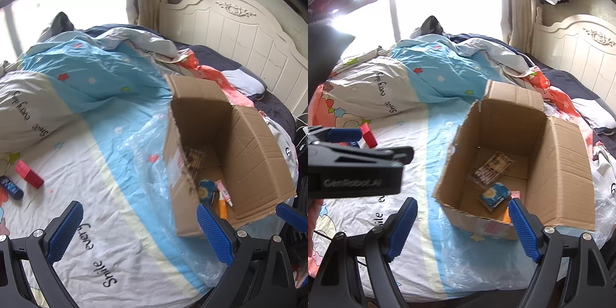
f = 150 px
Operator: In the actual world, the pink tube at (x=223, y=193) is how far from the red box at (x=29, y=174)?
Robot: 48.8 cm
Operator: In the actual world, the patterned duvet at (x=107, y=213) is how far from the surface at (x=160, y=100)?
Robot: 41.2 cm
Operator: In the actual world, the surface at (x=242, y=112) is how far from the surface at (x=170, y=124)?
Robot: 17.8 cm
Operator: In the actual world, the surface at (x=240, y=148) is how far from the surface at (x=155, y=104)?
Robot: 32.2 cm
